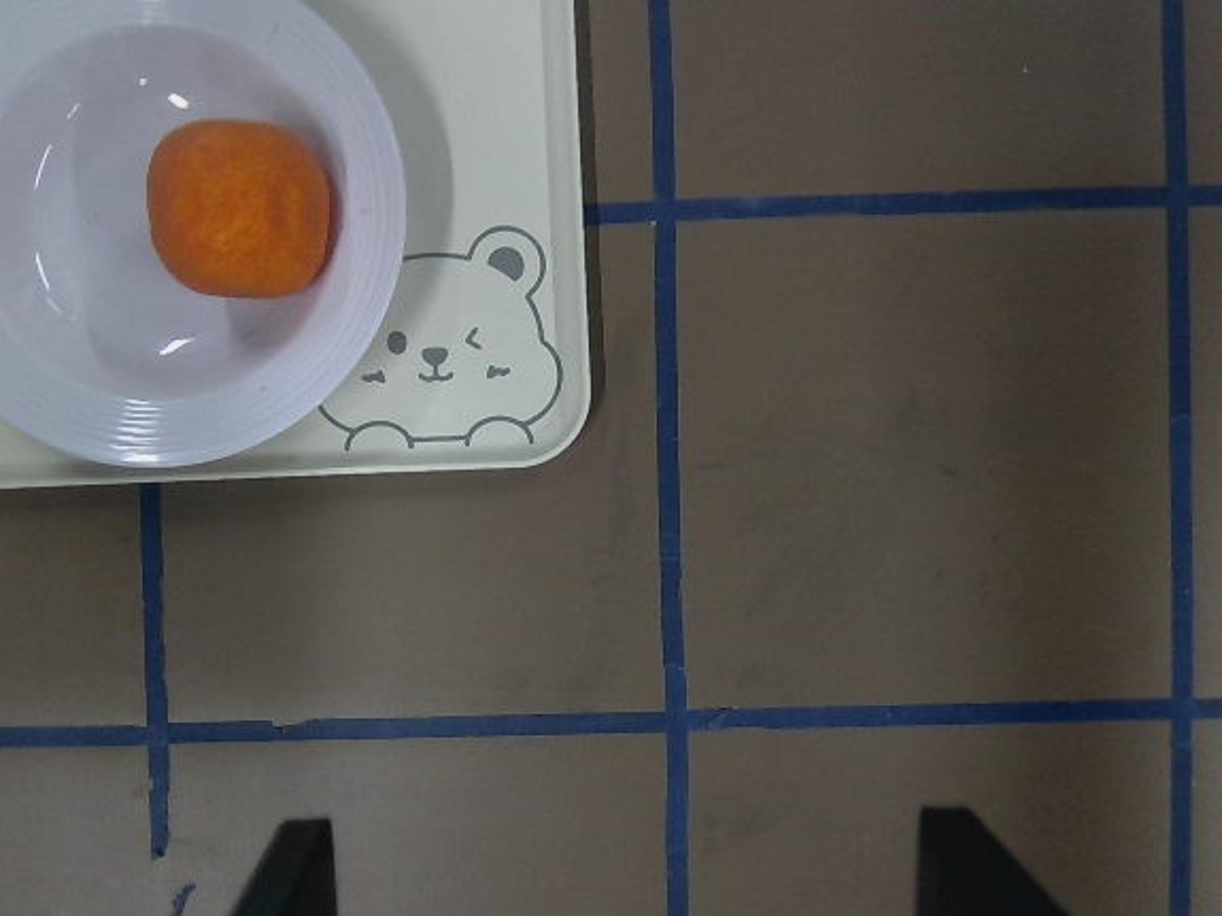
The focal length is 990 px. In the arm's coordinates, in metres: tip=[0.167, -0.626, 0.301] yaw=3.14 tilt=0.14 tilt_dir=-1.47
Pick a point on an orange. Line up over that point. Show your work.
Orange: pixel (236, 192)
Spot straight below the gripper: (586, 624)
Gap right in the image ≈ -0.135 m
Gap up in the image ≈ 0.183 m
Image right, in the arm's axes = (cos(yaw), sin(yaw)) = (cos(3.14), sin(3.14)) = (-1.000, 0.002)
Image up, in the arm's axes = (-sin(yaw), cos(yaw)) = (-0.002, -1.000)
Move = gap right × image right + gap up × image up = -0.135 × (-1.000, 0.002) + 0.183 × (-0.002, -1.000) = (0.135, -0.183) m
New position = tip + move = (0.167, -0.626) + (0.135, -0.183) = (0.302, -0.809) m
Distance to move = √(0.135² + (-0.183)²) = 0.227 m
Already lined up (within 0.02 m)? 0.227 ≥ 0.02, so no
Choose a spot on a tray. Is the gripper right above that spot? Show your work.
Tray: pixel (468, 49)
Spot straight below the gripper: (586, 624)
Gap right in the image ≈ -0.047 m
Gap up in the image ≈ 0.267 m
Image right, in the arm's axes = (cos(yaw), sin(yaw)) = (cos(3.14), sin(3.14)) = (-1.000, 0.002)
Image up, in the arm's axes = (-sin(yaw), cos(yaw)) = (-0.002, -1.000)
Move = gap right × image right + gap up × image up = -0.047 × (-1.000, 0.002) + 0.267 × (-0.002, -1.000) = (0.046, -0.267) m
New position = tip + move = (0.167, -0.626) + (0.046, -0.267) = (0.213, -0.893) m
Distance to move = √(0.046² + (-0.267)²) = 0.271 m
Lined up (within 0.02 m)? 0.271 ≥ 0.02, so no
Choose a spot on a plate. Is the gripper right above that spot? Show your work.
Plate: pixel (47, 300)
Spot straight below the gripper: (586, 624)
Gap right in the image ≈ -0.246 m
Gap up in the image ≈ 0.158 m
Image right, in the arm's axes = (cos(yaw), sin(yaw)) = (cos(3.14), sin(3.14)) = (-1.000, 0.002)
Image up, in the arm's axes = (-sin(yaw), cos(yaw)) = (-0.002, -1.000)
Move = gap right × image right + gap up × image up = -0.246 × (-1.000, 0.002) + 0.158 × (-0.002, -1.000) = (0.246, -0.158) m
New position = tip + move = (0.167, -0.626) + (0.246, -0.158) = (0.413, -0.784) m
Distance to move = √(0.246² + (-0.158)²) = 0.292 m
Lined up (within 0.02 m)? 0.292 ≥ 0.02, so no
